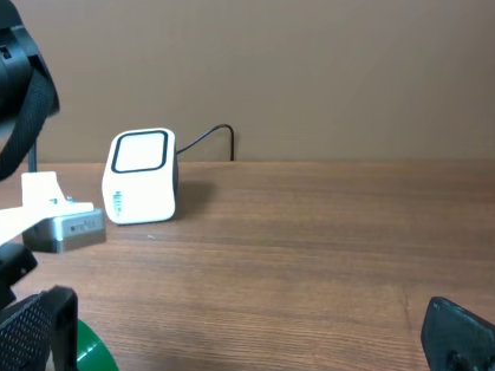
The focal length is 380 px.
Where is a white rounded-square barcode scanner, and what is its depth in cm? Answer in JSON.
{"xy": [141, 174], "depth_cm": 48.3}
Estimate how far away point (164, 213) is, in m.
0.49
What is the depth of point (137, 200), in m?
0.48
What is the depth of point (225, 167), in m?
0.63
